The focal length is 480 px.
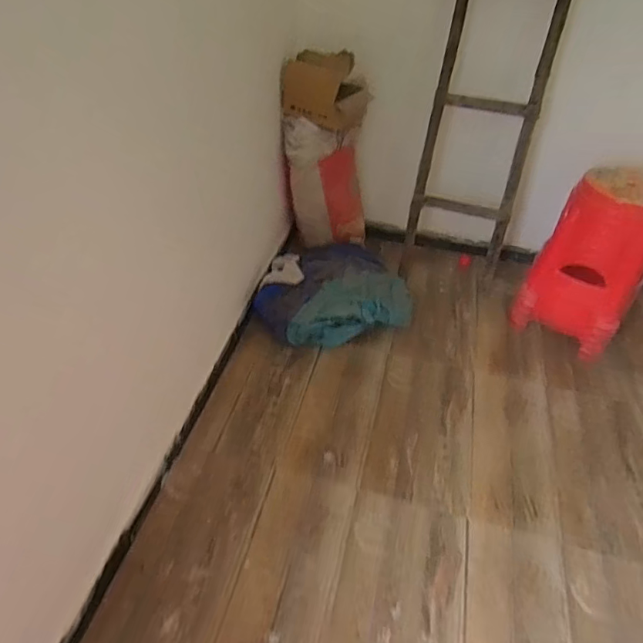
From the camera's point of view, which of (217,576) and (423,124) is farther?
(423,124)

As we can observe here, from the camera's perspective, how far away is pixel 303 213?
6.539 ft

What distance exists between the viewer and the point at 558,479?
140.7 cm

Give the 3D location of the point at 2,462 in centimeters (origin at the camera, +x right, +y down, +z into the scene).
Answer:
(-68.1, 30.1, 101.6)

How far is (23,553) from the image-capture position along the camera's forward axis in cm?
102.7

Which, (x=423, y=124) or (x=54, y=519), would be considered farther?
(x=423, y=124)

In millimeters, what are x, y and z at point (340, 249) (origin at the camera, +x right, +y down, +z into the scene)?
(83, -316, 2086)

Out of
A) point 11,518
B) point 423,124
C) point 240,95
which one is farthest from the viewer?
point 423,124

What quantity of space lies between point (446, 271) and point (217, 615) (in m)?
1.55

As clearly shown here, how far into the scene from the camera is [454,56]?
5.232 ft

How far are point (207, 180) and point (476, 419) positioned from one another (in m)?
1.17

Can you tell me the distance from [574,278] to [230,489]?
1328 millimetres

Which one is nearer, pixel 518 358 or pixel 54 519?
pixel 54 519

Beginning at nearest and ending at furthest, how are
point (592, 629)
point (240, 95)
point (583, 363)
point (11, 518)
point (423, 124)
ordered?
point (11, 518)
point (592, 629)
point (240, 95)
point (583, 363)
point (423, 124)

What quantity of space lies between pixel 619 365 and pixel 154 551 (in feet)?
5.32

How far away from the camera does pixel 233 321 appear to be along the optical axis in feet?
5.61

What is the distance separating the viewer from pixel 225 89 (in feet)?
4.71

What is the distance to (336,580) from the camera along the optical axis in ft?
3.96

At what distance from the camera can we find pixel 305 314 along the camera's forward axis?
171.6cm

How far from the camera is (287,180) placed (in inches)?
75.57

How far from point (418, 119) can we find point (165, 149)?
112.0cm

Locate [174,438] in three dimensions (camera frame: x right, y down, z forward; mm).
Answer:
(-423, 336, 1369)

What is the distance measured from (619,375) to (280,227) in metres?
1.39
